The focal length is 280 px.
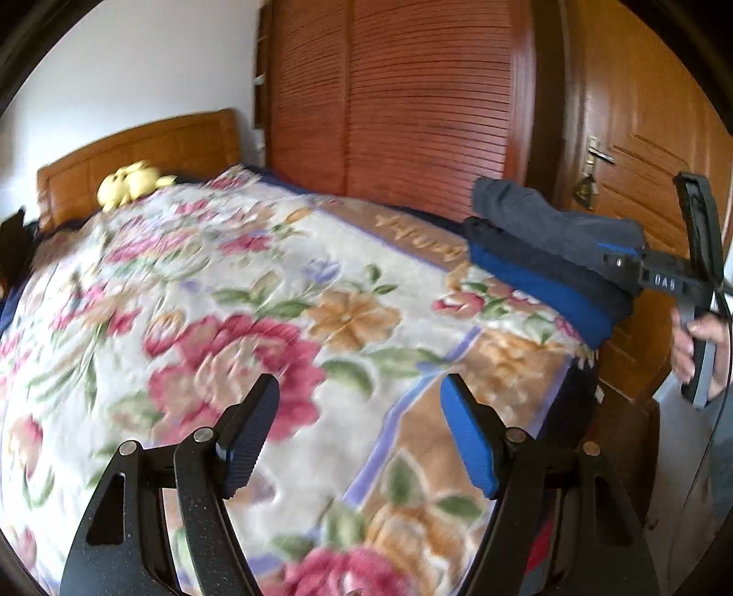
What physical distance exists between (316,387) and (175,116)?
5.928 ft

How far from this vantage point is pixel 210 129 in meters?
1.291

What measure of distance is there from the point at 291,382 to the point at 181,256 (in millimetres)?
503

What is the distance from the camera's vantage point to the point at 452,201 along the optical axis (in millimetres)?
743

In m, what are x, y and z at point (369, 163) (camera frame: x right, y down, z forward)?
(0.038, -0.514, 0.906)

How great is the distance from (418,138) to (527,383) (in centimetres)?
73.9

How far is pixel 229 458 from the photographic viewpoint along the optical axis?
0.068 meters

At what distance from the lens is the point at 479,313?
0.431 m

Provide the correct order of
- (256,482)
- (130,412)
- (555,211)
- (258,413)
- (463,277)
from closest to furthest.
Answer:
(258,413)
(256,482)
(130,412)
(555,211)
(463,277)

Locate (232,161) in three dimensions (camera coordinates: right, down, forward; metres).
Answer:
(-0.800, -0.929, 1.479)

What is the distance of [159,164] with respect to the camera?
1.153m

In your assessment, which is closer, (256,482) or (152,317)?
(256,482)

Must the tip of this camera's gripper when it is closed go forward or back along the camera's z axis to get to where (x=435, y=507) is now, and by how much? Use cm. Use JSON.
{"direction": "forward", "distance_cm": 7.4}

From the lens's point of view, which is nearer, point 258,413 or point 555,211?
point 258,413

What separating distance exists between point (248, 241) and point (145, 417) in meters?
0.514

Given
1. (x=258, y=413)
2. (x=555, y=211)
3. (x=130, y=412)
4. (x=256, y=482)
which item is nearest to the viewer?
(x=258, y=413)

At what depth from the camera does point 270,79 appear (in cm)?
111.3

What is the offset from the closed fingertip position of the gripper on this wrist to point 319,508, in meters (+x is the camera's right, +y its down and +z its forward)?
(-0.036, 0.143, 0.076)

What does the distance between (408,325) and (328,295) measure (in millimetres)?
154

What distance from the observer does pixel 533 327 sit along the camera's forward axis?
1.239ft

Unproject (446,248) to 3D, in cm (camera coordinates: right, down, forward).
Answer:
(19.3, -13.4, 59.4)

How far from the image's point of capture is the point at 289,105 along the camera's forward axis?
1093 millimetres

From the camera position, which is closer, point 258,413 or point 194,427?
point 258,413

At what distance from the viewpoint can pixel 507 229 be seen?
0.443m

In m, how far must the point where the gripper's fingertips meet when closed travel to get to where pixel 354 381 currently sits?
0.216

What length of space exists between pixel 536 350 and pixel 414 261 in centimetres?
30.5

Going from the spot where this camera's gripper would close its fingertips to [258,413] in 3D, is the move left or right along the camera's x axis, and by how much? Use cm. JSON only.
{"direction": "left", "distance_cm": 3.6}
